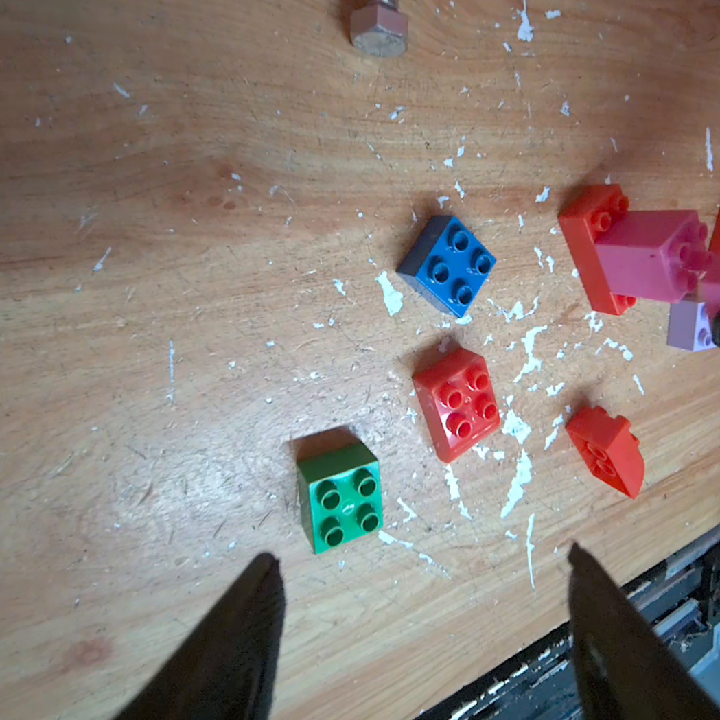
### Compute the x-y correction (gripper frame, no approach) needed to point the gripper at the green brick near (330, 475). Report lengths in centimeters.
left: 3.6 cm, then down: 5.4 cm

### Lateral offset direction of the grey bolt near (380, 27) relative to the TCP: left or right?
left

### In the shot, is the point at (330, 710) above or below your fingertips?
below

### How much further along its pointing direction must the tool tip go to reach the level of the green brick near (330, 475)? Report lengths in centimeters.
8.0 cm

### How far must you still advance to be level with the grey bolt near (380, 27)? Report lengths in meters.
0.135 m

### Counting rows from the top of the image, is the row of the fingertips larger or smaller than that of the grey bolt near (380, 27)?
larger

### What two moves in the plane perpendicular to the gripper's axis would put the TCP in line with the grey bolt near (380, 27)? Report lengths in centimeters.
left: 1.3 cm, then up: 10.0 cm

